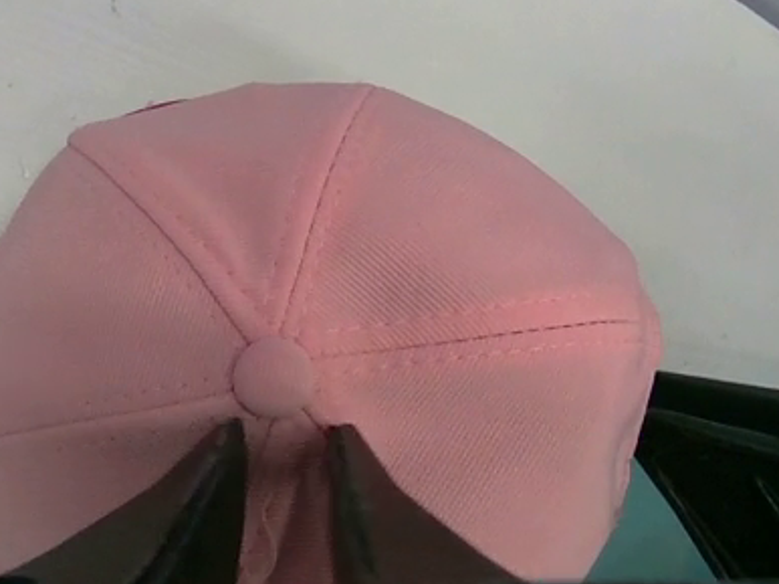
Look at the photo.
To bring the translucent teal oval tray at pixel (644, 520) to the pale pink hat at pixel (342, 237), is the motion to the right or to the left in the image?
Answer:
Left
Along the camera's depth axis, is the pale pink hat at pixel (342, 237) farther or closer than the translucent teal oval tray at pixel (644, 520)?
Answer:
Closer
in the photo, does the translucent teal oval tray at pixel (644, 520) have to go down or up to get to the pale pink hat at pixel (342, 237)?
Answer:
Up
